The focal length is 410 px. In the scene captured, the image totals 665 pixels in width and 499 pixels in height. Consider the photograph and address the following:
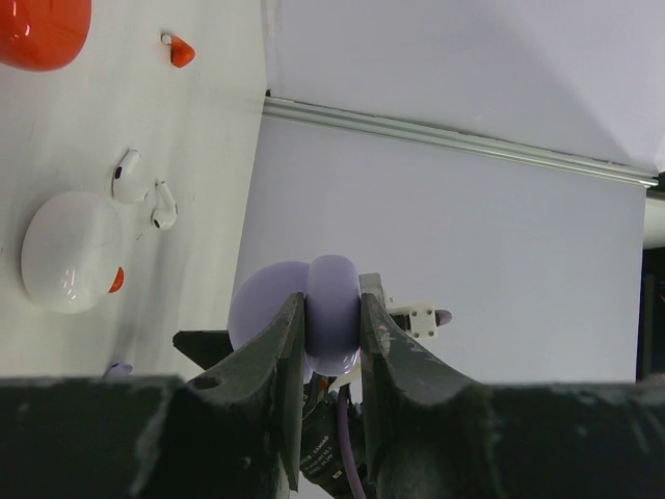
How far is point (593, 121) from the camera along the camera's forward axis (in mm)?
779

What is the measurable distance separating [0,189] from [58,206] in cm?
1.9

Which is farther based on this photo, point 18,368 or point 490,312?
point 490,312

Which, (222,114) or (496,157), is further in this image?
(496,157)

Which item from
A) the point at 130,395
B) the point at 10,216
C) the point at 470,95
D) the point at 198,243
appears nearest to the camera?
the point at 130,395

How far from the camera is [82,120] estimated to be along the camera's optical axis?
170mm

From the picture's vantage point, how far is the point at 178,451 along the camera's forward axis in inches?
1.42

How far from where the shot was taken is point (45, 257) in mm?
141

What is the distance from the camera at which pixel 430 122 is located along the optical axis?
34.27 inches

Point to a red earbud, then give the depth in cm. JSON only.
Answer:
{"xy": [180, 49], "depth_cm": 25.9}

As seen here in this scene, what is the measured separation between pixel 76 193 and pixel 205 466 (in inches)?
5.93

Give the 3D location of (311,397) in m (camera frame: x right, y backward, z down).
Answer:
(-0.017, -0.249, 0.092)

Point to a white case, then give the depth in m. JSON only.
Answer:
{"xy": [70, 254], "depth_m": 0.144}

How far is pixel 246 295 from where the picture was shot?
157 millimetres

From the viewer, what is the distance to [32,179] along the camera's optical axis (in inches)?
5.66

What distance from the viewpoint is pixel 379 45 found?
0.65 metres

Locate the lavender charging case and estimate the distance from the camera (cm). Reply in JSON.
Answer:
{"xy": [336, 316], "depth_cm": 13.7}

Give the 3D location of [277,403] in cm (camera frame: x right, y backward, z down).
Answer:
(-1.1, -7.4, 2.9)

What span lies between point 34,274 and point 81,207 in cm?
2.9

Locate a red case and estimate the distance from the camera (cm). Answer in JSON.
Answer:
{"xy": [43, 32], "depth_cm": 11.3}

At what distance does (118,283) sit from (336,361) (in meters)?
0.13
